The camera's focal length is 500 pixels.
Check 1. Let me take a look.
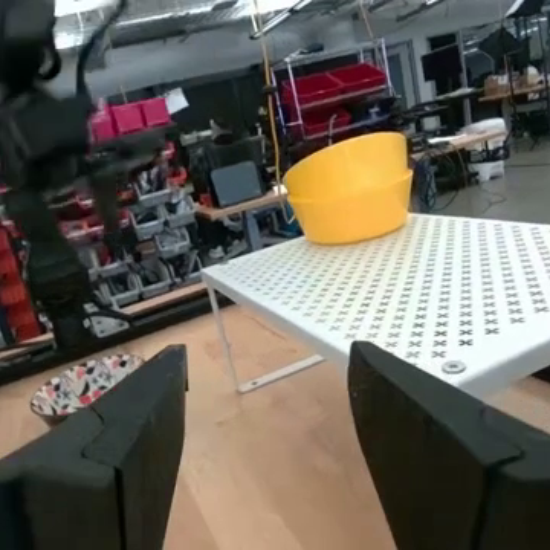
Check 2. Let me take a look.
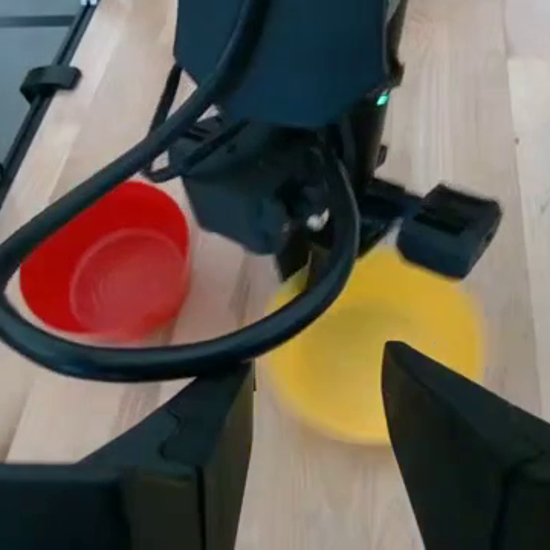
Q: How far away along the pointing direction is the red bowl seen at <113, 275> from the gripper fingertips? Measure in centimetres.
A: 25.3 centimetres
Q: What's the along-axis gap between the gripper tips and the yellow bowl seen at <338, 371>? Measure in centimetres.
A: 17.4 centimetres
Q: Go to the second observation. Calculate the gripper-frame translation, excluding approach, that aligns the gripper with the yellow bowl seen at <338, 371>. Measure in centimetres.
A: Right: 3.4 centimetres, down: 10.7 centimetres
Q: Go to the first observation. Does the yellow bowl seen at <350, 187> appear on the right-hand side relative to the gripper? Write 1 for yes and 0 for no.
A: 1
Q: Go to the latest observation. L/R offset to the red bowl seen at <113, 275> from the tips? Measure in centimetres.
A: Left: 12.6 centimetres
